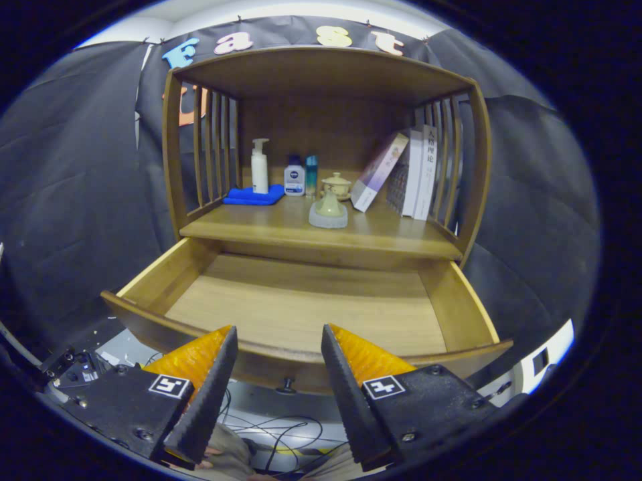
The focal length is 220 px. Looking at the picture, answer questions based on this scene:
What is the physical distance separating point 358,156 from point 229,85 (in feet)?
1.411

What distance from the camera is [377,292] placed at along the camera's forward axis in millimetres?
405

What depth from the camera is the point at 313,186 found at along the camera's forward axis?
0.622 m

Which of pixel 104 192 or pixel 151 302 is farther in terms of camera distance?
pixel 104 192

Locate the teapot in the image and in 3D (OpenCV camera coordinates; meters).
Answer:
(329, 206), at (0.016, -0.072, 0.393)

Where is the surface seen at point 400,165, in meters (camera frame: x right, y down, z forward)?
(0.213, -0.218, 0.499)

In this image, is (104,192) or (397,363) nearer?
(397,363)

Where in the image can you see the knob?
(286, 385)

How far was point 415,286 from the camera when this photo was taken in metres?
0.424

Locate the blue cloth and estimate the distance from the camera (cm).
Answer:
(254,195), 52.0 cm

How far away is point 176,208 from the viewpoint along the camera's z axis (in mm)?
327

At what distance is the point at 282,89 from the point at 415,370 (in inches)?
26.32

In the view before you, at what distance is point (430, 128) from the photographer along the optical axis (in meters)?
0.388

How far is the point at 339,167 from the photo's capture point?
2.018ft

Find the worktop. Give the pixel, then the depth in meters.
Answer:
(278, 230), 0.374 meters

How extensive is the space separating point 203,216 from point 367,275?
1.271ft

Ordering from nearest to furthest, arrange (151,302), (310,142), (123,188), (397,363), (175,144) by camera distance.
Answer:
(397,363), (151,302), (175,144), (310,142), (123,188)

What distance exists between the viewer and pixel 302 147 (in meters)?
0.587

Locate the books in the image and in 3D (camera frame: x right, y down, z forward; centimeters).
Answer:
(408,172), at (20.9, -17.7, 44.9)

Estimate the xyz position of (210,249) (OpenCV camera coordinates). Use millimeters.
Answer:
(-244, 24, 436)

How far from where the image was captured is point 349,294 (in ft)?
1.290

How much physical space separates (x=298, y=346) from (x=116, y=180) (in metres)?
1.127
